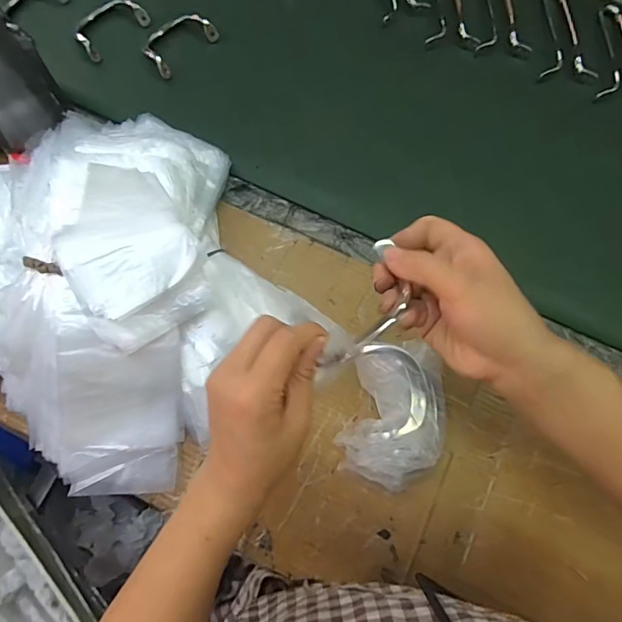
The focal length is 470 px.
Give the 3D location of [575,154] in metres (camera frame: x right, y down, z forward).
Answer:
(0.311, -0.186, 0.567)

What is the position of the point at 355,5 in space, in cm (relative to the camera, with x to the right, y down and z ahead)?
(6.1, -42.9, 65.2)

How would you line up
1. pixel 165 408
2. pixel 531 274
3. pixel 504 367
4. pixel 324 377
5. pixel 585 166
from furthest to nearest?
pixel 531 274, pixel 585 166, pixel 324 377, pixel 165 408, pixel 504 367

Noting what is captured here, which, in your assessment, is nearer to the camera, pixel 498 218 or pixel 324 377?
pixel 324 377

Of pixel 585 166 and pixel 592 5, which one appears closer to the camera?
pixel 585 166

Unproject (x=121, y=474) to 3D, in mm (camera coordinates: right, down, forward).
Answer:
(-183, 158, 446)

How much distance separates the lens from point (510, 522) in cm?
47.0

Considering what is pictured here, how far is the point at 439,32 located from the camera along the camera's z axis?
62.5 centimetres

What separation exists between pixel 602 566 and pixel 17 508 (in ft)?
2.290

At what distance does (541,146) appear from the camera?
0.591 m

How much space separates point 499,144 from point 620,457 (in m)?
0.435

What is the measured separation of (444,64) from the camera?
0.645 metres

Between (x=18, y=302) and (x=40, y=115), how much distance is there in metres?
0.213

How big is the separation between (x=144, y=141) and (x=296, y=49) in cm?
31.7

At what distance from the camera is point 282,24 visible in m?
0.648

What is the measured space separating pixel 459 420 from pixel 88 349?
368 mm

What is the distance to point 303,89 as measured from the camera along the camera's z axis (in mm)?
679

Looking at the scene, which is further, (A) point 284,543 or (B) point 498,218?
(B) point 498,218

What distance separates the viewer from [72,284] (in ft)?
1.266

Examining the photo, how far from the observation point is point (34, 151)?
0.463 metres

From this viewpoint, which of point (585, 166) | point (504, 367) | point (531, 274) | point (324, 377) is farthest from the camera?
point (531, 274)

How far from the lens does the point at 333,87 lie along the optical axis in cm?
68.5

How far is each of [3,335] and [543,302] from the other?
0.610 meters
